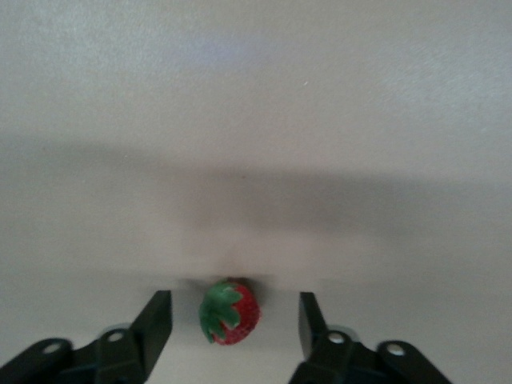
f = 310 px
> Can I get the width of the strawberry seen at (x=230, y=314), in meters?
~0.030 m
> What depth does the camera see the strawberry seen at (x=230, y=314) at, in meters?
~0.149 m
